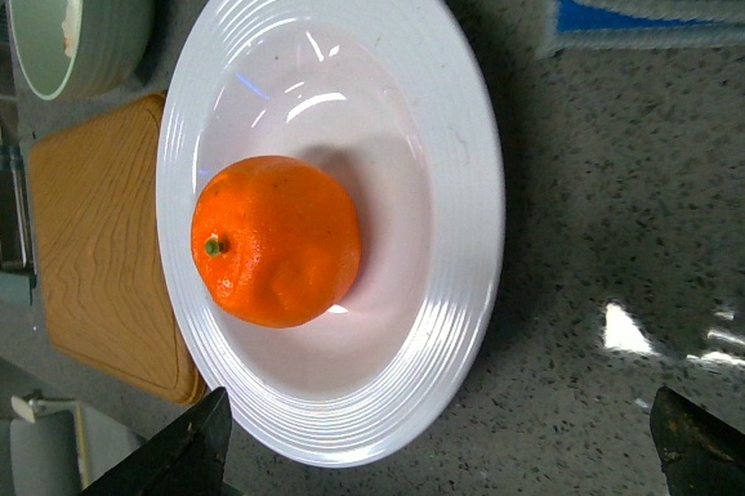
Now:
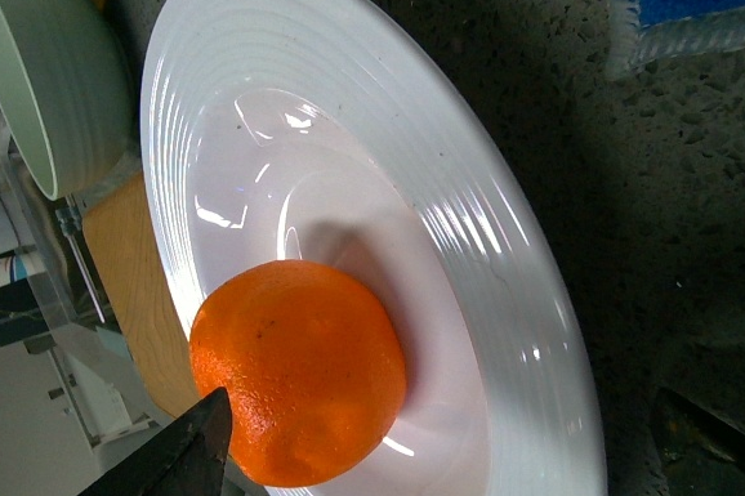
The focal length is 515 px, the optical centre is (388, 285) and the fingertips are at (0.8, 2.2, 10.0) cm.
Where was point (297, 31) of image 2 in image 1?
out of view
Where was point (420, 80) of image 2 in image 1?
[441, 21]
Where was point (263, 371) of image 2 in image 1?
[273, 209]
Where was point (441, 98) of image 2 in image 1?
[451, 32]
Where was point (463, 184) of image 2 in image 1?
[451, 85]
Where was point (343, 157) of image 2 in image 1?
[352, 93]
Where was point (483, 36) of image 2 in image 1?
[469, 28]
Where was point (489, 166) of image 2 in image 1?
[472, 75]
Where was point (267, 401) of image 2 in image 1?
[270, 230]
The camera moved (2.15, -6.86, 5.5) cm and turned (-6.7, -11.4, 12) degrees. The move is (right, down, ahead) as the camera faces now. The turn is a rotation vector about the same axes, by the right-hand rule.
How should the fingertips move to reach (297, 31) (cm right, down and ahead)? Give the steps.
Same point in image 1: out of view, so can't triangulate
Depth by eye ≈ 11.0 cm
Right of the camera = (x − centre x) × depth ÷ focal length = (297 − 388) × 11.0 ÷ 515 = -1.9 cm
Down from the camera = (y − centre y) × depth ÷ focal length = (31 − 285) × 11.0 ÷ 515 = -5.4 cm
From the fingertips = (right, down, depth) − fingertips = (-1.9, -5.4, 11.0) − (0.8, 2.2, 10.0) = (-2.7, -7.6, 1.0) cm
Between the fingers? no
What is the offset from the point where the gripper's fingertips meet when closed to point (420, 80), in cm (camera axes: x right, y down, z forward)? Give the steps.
Same point in image 1: (441, 21)
Lens distortion: small
Without the rotation = (441, 21) rotated by (6.7, 11.4, -12) degrees = (485, -88)
Disparity in y = -88 − 80 = -168 px
Pixels from centre = -88 − 285 = -373 px
Depth = (focal length × move down − pixels from centre × move ahead) ÷ disparity = (515 × (-6.86) − (-373) × 5.5) ÷ (-168) = (-3532.9 − (-2051.5)) ÷ (-168) = -1481.4 ÷ (-168) = 8.8 cm
Right of the camera = (x − centre x) × depth ÷ focal length = (420 − 388) × 8.8 ÷ 515 = 0.5 cm
Down from the camera = (y − centre y) × depth ÷ focal length = (80 − 285) × 8.8 ÷ 515 = -3.5 cm
From the fingertips = (right, down, depth) − fingertips = (0.5, -3.5, 8.8) − (0.8, 2.2, 10.0) = (-0.3, -5.7, -1.2) cm
Between the fingers? no
